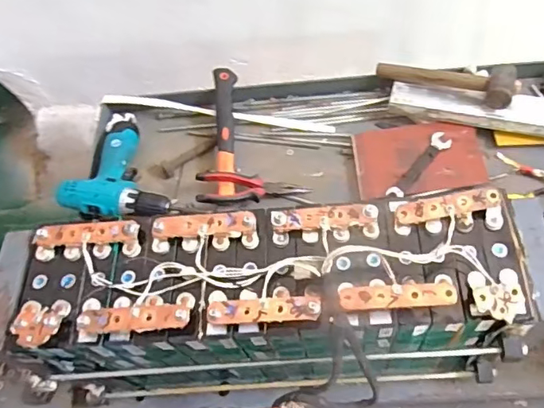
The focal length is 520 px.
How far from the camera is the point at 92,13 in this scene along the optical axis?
1.577 metres

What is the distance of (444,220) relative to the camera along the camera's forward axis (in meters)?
0.513

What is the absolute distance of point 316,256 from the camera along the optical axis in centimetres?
52.5

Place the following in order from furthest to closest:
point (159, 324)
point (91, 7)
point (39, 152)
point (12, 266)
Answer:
point (39, 152)
point (91, 7)
point (12, 266)
point (159, 324)

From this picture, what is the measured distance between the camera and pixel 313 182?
0.912 metres

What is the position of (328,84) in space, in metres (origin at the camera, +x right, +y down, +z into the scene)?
(0.112, -0.233, 0.999)

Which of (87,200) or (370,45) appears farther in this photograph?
(370,45)

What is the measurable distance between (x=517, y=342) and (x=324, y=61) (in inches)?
45.28

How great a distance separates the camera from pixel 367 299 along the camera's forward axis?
1.570ft

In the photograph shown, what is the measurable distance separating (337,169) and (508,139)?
0.302 meters

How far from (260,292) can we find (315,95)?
0.594 m

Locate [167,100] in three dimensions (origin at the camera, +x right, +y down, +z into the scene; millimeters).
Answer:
(-207, -207, 1048)

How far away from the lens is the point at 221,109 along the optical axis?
96.1cm

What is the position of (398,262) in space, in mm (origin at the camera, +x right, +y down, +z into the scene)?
(124, 57, 505)

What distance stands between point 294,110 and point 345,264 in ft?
1.755

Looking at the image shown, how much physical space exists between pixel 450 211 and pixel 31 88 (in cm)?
156.4

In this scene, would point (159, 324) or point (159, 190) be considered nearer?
point (159, 324)

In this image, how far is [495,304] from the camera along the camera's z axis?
46.2 cm

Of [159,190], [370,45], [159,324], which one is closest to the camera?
[159,324]

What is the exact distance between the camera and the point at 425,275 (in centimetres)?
50.2

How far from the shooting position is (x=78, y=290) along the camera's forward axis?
21.42 inches

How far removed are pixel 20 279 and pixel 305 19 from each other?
1152 millimetres
